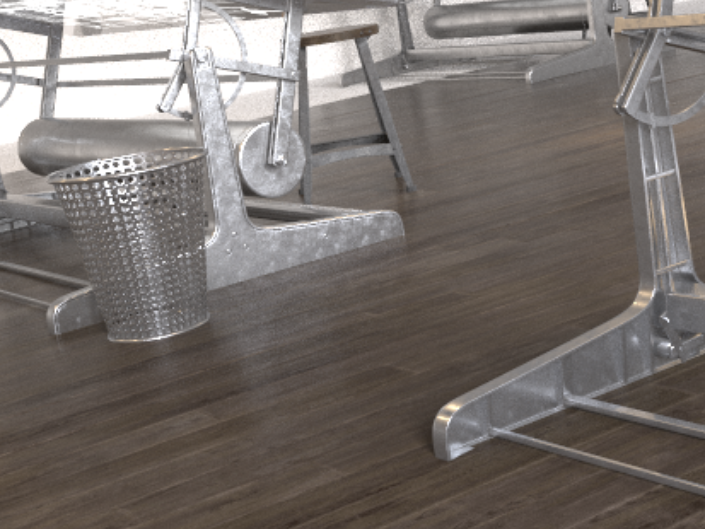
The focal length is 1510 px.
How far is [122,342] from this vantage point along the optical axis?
331 centimetres

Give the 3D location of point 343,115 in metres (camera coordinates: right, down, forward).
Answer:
(-0.04, -0.71, 7.18)

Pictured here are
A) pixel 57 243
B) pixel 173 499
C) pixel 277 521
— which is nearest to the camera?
pixel 277 521

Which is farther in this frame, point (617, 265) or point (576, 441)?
point (617, 265)

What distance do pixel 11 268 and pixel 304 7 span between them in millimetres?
1174

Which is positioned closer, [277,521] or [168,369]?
[277,521]

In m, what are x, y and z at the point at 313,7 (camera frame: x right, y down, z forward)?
(-0.10, -0.68, 3.97)

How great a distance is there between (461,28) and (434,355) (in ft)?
19.7

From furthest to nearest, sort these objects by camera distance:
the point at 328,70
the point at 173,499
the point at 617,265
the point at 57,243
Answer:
the point at 328,70
the point at 57,243
the point at 617,265
the point at 173,499

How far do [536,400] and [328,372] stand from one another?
1.88 feet

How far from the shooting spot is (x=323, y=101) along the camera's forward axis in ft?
26.5

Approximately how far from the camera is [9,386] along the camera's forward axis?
3.12 meters

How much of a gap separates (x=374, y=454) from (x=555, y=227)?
5.18 feet

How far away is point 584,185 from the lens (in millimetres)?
4275

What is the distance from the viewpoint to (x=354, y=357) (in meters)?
2.88

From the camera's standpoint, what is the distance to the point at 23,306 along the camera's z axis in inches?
154

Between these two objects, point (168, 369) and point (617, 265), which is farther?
point (617, 265)

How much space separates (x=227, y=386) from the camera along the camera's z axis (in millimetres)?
2828

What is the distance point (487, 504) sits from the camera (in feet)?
6.65

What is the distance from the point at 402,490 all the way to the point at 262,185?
6.00 ft

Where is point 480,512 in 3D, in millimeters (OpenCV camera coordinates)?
(170, 328, 2001)

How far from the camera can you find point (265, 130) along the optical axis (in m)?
3.85

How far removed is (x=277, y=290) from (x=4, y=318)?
71cm
